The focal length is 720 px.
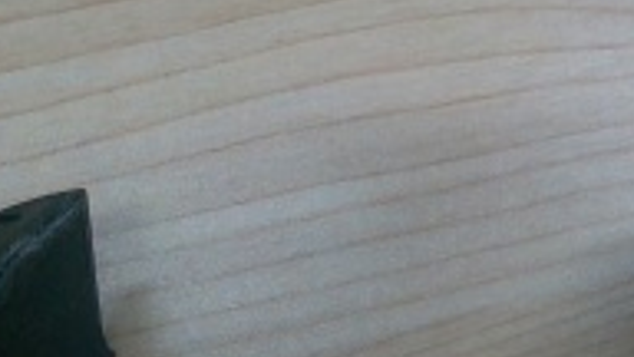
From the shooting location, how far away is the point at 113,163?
11.3 cm

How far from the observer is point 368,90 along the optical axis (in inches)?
4.65

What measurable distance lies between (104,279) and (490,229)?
2.24 inches

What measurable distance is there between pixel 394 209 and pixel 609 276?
1.28 inches

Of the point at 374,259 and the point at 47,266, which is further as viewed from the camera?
the point at 374,259

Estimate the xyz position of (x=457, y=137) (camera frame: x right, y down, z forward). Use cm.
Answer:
(2.2, -0.6, 11.3)

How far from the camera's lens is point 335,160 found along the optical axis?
0.112 metres

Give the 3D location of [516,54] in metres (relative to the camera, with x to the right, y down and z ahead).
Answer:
(0.034, -0.021, 0.121)

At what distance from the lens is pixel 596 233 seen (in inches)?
4.14

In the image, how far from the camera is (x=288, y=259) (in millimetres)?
104

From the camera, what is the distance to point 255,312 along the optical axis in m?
0.101

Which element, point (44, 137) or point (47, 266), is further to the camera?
point (44, 137)

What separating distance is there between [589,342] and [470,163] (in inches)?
1.25

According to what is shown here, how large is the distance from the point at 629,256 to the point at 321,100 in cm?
5.3

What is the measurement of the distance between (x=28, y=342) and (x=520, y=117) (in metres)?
0.080

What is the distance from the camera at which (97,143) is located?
0.114m

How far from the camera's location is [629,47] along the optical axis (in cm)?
12.1

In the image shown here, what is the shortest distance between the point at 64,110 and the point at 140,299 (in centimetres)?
3.6

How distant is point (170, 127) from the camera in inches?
4.55

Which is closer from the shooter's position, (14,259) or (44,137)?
(14,259)

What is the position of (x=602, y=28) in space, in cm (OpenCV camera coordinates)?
(4.9, -2.6, 12.4)

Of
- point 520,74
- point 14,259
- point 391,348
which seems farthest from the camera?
point 520,74

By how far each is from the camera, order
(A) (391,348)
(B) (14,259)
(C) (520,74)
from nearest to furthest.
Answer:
(B) (14,259) < (A) (391,348) < (C) (520,74)
